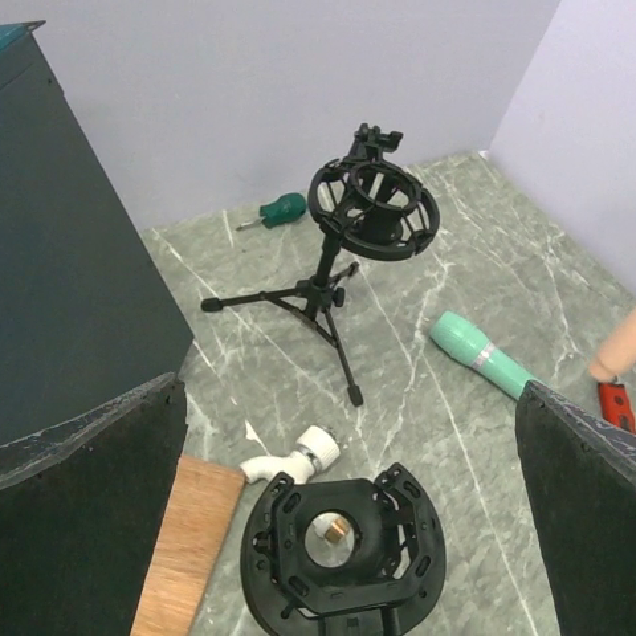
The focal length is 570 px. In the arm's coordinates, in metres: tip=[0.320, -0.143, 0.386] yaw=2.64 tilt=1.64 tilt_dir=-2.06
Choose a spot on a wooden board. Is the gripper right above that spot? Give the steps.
Wooden board: at (208, 484)
Going straight down, the gripper lands at: (267, 593)
Gap right in the picture ~ -0.043 m
Gap up in the picture ~ 0.139 m
Picture right, in the arm's axes = (cos(yaw), sin(yaw)) = (cos(2.64), sin(2.64)) = (-0.877, 0.481)
Picture up, in the arm's axes = (-sin(yaw), cos(yaw)) = (-0.481, -0.877)
Move = gap right * picture right + gap up * picture up = -0.043 * (-0.877, 0.481) + 0.139 * (-0.481, -0.877) = (-0.029, -0.143) m
New position = tip + move = (0.320, -0.143) + (-0.029, -0.143) = (0.291, -0.286) m
Length of the move = sqrt((-0.029)**2 + (-0.143)**2) = 0.146 m
Lined up (within 0.02 m)? 0.146 >= 0.02, so no
